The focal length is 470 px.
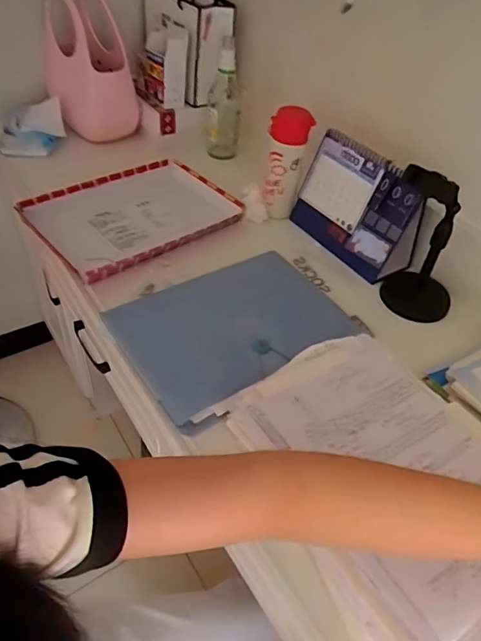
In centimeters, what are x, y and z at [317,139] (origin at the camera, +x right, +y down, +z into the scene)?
(13.2, -30.9, 80.6)

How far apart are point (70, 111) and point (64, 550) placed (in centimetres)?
103.6

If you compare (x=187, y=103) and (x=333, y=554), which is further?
(x=187, y=103)

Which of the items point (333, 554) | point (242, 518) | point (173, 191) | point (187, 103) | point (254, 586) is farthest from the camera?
point (187, 103)

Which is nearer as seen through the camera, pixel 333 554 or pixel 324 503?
pixel 324 503

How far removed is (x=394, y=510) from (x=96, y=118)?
1.05m

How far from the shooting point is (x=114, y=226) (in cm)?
85.3

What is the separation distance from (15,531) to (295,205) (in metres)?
0.76

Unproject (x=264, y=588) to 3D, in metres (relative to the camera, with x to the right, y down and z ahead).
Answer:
(0.026, 0.301, 0.529)

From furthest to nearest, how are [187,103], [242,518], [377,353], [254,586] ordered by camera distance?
[187,103]
[377,353]
[254,586]
[242,518]

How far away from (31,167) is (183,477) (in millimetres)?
929

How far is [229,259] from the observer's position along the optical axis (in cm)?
80.9

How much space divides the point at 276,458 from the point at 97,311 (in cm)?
46.9

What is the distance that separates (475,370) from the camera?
614mm

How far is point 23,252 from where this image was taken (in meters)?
1.10

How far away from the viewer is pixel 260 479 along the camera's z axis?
0.31m

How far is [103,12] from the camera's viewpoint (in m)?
0.99

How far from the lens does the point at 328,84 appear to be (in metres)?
0.96

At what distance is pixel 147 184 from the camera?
93.6 centimetres

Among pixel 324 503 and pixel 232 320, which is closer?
pixel 324 503

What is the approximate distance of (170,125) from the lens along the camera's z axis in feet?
3.42

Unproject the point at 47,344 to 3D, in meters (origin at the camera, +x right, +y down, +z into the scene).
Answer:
(-0.628, 0.078, 1.535)

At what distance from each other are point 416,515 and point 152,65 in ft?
3.33
